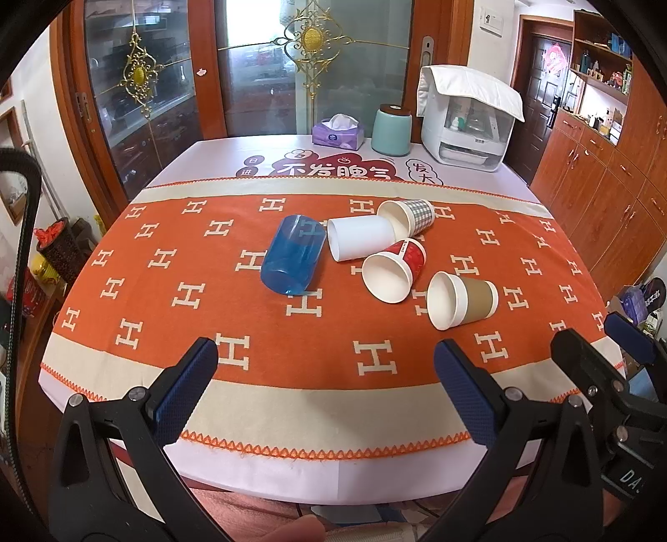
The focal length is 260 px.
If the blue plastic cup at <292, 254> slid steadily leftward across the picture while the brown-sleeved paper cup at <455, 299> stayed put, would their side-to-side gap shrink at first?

No

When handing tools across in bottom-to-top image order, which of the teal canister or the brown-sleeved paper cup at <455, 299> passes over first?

The brown-sleeved paper cup

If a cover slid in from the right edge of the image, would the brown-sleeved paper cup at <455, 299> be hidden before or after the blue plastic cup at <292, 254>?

Before

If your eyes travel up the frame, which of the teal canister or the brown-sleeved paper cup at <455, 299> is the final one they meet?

The teal canister

